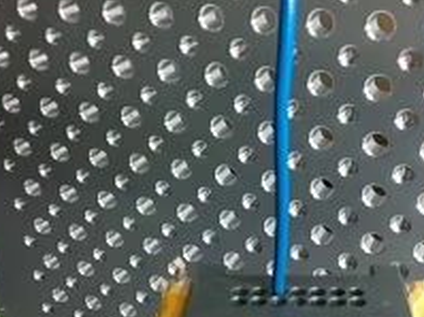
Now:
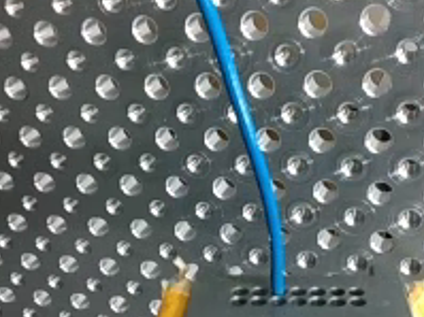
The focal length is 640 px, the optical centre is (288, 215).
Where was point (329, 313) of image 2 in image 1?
moved
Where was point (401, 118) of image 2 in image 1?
out of view
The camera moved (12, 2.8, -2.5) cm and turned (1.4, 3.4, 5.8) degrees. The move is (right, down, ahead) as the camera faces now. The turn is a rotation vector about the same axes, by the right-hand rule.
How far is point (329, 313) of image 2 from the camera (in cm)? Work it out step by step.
Match in image 1: it moved, so can't triangulate
Depth ~ 12.4 cm
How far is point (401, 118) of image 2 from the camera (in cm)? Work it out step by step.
Match in image 1: out of view, so can't triangulate
Depth ~ 21.4 cm
